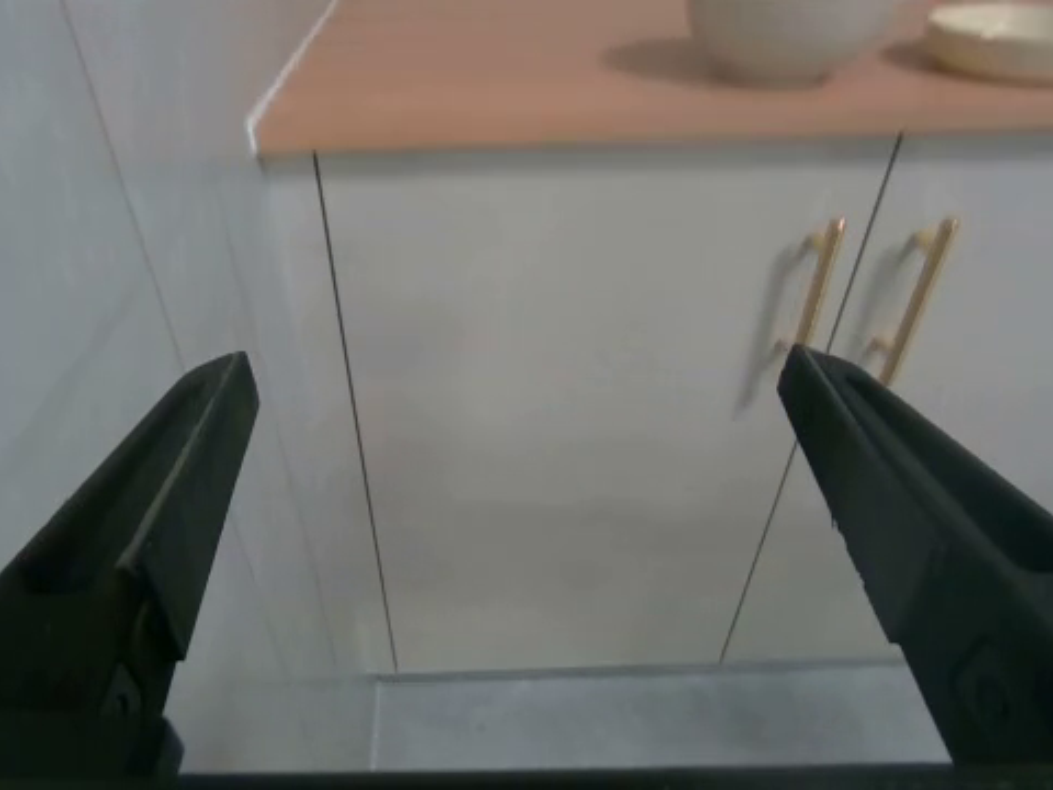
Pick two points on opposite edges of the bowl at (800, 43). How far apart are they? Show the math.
Actual size ≈ 11.6 cm
Edge pixels: (694, 43), (880, 43)
Size in the image = 880 - 694 = 186 px
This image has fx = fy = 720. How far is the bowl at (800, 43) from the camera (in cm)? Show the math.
Depth = focal length · actual size / size in the image = 720 · 11.6 / 186 = 44.9 cm
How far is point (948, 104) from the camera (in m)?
0.447
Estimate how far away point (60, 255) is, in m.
0.238
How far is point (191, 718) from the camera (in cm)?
32.9
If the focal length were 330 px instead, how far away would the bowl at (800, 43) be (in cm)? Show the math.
Depth = focal length · actual size / size in the image = 330 · 11.6 / 186 = 20.6 cm
